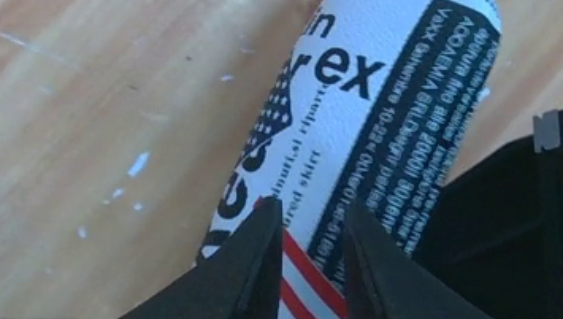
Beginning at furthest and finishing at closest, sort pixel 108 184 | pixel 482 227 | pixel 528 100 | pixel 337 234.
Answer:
pixel 528 100, pixel 108 184, pixel 482 227, pixel 337 234

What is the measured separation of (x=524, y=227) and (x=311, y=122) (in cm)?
6.3

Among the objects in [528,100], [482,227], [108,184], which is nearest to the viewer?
[482,227]

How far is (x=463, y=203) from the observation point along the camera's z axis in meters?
0.20

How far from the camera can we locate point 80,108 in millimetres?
207

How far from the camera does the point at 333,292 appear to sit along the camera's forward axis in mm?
154

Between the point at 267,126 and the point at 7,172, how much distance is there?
3.32 inches

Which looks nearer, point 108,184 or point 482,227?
point 482,227

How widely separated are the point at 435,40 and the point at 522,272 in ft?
0.21

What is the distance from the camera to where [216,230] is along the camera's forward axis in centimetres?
17.1

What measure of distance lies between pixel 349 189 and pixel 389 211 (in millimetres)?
11

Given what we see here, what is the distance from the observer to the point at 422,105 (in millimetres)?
160

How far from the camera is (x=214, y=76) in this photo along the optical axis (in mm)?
218

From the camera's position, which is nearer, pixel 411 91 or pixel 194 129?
pixel 411 91

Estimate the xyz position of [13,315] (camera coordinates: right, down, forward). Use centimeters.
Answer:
(-8.0, 4.6, 21.0)

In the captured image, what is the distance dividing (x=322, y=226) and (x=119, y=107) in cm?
8.6

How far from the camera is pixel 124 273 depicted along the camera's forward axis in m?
0.22

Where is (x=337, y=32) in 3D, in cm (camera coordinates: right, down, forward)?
(1.4, -3.1, 16.8)

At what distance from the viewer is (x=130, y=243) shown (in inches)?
8.55

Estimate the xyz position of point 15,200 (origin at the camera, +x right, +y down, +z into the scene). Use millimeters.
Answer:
(-78, 12, 205)

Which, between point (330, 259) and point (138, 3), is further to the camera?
point (138, 3)

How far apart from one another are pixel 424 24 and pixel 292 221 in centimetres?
5.6

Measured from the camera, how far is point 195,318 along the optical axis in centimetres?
8.3
